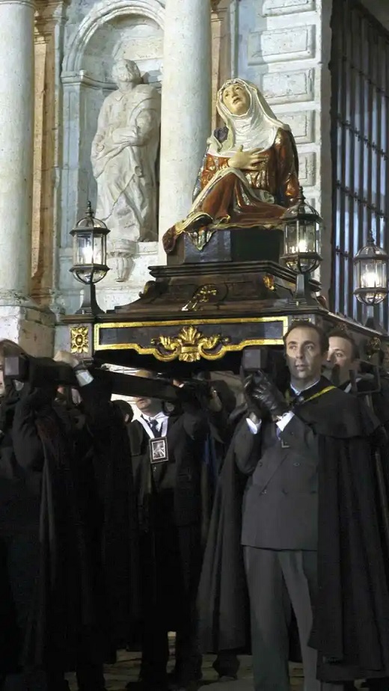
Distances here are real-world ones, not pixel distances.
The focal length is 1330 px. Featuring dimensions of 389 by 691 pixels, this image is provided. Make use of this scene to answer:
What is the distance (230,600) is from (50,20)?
9.11 metres

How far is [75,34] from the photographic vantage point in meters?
13.5

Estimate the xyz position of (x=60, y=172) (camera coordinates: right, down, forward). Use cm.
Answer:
(-135, -175, 1338)

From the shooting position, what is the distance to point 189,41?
40.0ft

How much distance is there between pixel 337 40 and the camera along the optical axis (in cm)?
1323

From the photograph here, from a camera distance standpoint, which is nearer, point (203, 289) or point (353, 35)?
point (203, 289)

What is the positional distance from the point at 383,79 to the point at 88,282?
8126mm

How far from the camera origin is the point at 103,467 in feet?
21.2

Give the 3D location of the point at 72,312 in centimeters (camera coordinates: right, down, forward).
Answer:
(-120, -33, 1296)

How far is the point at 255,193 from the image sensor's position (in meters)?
8.52

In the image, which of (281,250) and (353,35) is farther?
(353,35)

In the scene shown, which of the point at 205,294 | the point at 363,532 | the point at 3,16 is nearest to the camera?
the point at 363,532

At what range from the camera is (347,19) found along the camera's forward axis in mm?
13789

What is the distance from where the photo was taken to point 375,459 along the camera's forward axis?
5762mm

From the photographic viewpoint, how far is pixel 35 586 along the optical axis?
5785 mm

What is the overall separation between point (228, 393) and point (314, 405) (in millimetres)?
1383

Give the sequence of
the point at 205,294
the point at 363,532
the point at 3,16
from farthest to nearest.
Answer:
the point at 3,16, the point at 205,294, the point at 363,532

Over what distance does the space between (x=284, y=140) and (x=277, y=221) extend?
1309 millimetres

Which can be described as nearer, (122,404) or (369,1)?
(122,404)

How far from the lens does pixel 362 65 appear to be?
14.2 m

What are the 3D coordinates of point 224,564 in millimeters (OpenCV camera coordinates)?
(128, 951, 5762)

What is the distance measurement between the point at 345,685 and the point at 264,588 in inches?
20.6

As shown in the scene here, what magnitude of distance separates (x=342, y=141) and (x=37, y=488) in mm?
8432
